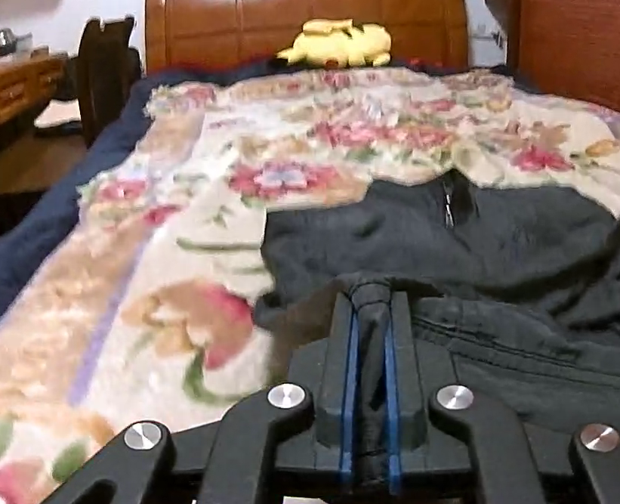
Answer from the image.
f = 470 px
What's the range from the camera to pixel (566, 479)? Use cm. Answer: about 6.0 cm
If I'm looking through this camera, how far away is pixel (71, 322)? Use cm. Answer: about 49.7 cm
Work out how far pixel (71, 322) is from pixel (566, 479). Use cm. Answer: about 54.2 cm
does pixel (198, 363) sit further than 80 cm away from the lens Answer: no
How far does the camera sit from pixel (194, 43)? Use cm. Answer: about 182.3 cm
